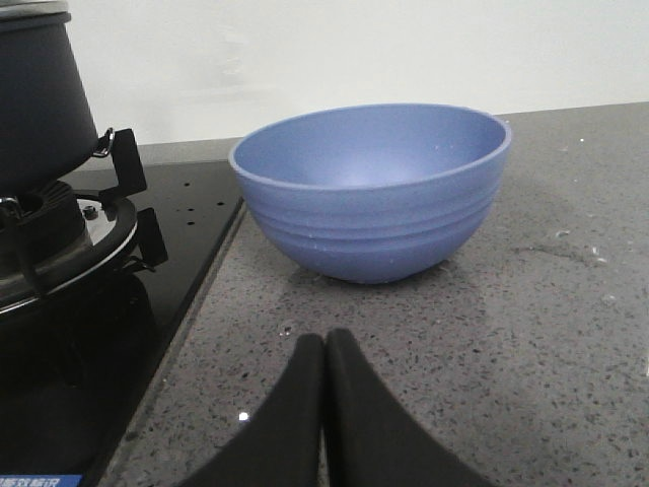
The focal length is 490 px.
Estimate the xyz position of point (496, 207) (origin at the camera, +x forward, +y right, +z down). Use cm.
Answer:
(34.5, 11.6, -1.8)

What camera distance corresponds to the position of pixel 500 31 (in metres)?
0.535

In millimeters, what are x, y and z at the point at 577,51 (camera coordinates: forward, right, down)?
(545, 271, -198)

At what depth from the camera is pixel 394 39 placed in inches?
21.15

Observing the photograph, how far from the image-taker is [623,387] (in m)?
0.194

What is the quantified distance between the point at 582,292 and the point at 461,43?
14.69 inches

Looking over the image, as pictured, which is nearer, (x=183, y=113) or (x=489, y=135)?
(x=489, y=135)

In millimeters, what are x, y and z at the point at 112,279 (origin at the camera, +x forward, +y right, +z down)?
(297, -129, 28)

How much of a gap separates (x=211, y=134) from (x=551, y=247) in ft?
1.363

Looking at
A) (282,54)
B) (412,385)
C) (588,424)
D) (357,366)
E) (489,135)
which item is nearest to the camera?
(357,366)

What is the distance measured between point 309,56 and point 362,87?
68 mm

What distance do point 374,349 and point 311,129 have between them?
16.5 cm

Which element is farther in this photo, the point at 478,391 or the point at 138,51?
the point at 138,51

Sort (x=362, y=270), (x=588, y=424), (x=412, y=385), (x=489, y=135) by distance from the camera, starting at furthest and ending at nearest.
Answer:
(x=489, y=135), (x=362, y=270), (x=412, y=385), (x=588, y=424)

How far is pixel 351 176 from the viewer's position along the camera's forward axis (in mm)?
341

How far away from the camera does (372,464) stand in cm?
6.5

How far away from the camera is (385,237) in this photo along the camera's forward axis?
0.214 m

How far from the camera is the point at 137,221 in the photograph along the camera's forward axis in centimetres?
36.5

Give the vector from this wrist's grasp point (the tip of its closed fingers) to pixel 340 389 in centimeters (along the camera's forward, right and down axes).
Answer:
(-3.1, 0.1, -0.5)

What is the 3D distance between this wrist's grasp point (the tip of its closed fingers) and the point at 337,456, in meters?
0.035

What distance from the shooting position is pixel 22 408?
207mm

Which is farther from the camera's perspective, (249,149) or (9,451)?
(249,149)

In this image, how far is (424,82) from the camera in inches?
21.99

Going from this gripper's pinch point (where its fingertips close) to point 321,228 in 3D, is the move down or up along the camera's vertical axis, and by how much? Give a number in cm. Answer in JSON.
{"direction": "up", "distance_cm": 3.4}

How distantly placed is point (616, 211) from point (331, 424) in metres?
0.302

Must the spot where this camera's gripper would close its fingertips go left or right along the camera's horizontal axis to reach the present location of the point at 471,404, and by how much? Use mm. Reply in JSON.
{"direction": "right", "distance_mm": 55}

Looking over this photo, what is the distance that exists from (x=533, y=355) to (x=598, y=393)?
0.093ft
